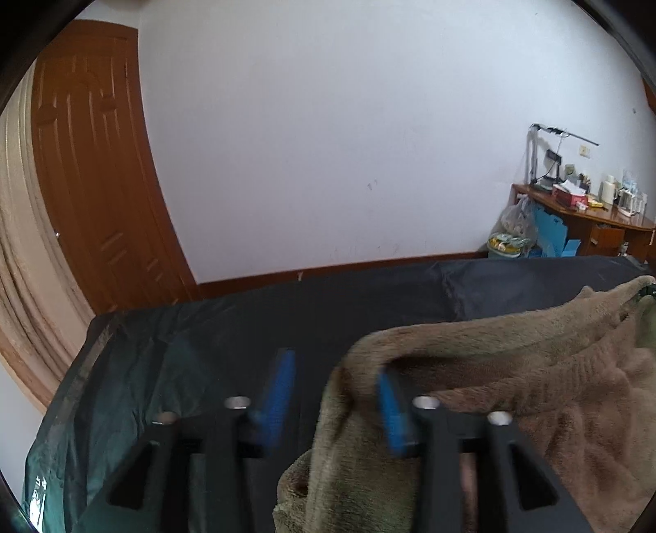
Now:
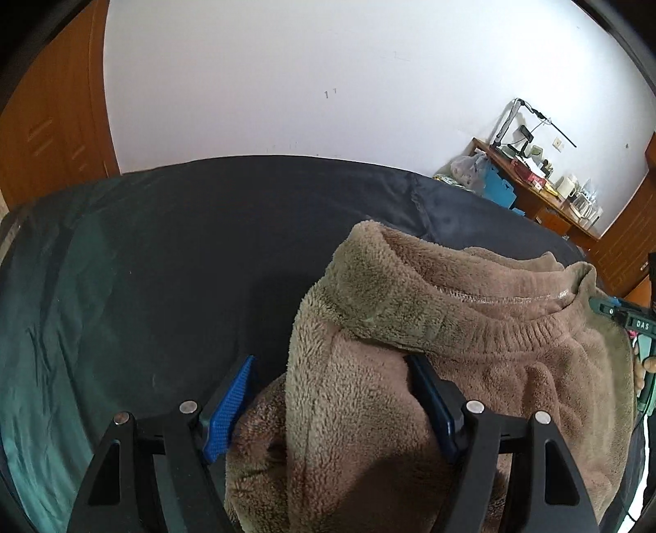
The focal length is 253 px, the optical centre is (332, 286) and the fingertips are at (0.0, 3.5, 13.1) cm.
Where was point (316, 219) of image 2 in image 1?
[358, 327]
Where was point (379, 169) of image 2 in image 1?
[411, 267]
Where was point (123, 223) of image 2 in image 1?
[209, 341]
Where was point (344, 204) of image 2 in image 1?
[380, 309]
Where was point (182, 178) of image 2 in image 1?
[256, 302]
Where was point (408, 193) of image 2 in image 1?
[439, 283]
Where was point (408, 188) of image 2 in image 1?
[438, 278]
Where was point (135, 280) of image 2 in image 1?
[223, 385]
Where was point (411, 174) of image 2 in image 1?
[440, 262]
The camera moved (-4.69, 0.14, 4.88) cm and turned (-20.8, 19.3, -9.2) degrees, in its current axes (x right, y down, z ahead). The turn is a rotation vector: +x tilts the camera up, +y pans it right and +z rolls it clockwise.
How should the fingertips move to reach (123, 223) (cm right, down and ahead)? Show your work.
Same point in image 1: (209, 341)
Lens distortion: too large to triangulate
Depth ≈ 16.9 cm
Right of the camera ≈ -19.5 cm
Down from the camera ≈ -5.9 cm
Offset = (right, down, depth) − fingertips = (-19.5, -5.9, 16.9) − (0.0, 3.5, 13.1) = (-19.5, -9.4, 3.8) cm
Would closing now pinch that exact spot? no
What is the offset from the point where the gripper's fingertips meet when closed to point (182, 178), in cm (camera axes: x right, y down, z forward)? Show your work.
Same point in image 1: (256, 302)
Lens distortion: too large to triangulate
Depth ≈ 21.3 cm
Right of the camera ≈ -15.7 cm
Down from the camera ≈ -11.4 cm
Offset = (right, down, depth) − fingertips = (-15.7, -11.4, 21.3) − (0.0, 3.5, 13.1) = (-15.7, -14.9, 8.2) cm
Would closing now pinch that exact spot? no
